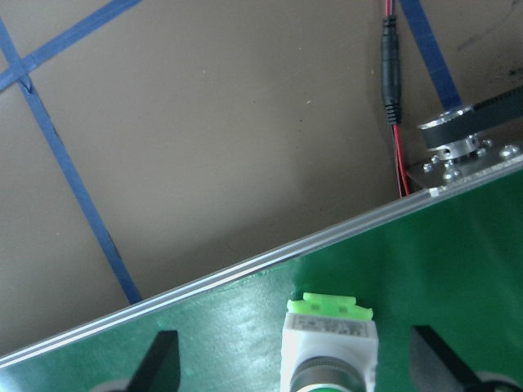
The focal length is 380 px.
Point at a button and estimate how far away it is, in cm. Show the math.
Pixel: (329, 343)
Edge pixels: (282, 341), (378, 345)
Size in the image = sqrt((378 - 282)^2 + (345 - 341)^2) = 96 px
Physical size ≈ 4.6 cm
Distance = focal length * physical size / size in the image = 380 * 4.6 / 96 = 18.2 cm
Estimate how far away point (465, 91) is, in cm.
21.5
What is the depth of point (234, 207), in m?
0.25
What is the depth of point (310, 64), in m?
0.23
